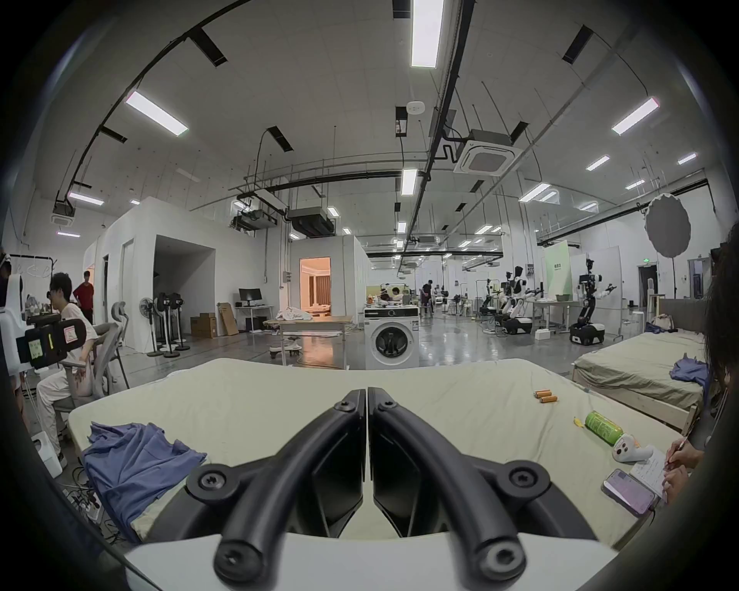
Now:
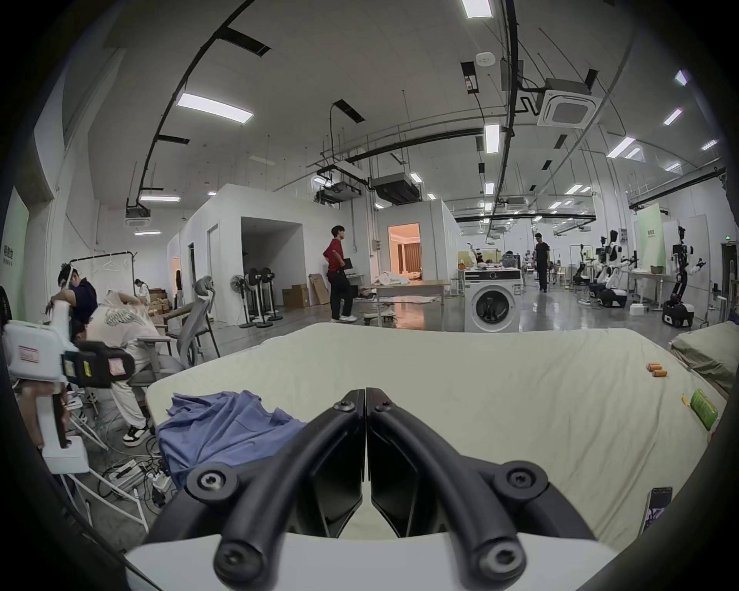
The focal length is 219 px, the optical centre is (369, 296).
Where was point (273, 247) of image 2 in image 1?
[184, 271]
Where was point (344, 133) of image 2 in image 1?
[271, 160]
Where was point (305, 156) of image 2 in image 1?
[229, 177]
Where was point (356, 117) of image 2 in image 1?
[286, 145]
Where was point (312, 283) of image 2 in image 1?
[220, 313]
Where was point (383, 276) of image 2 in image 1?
[286, 312]
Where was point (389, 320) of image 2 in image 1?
[295, 354]
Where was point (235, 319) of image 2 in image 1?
[143, 347]
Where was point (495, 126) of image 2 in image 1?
[413, 170]
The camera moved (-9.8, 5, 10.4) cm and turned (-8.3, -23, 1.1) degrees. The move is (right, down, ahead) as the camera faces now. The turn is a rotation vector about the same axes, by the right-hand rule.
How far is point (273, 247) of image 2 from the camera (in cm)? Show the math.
In image 1: (184, 271)
Lens distortion: too large to triangulate
Depth by eye: about 638.9 cm
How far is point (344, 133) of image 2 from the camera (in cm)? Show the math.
In image 1: (271, 160)
Lens distortion: too large to triangulate
Depth by eye: about 567.8 cm
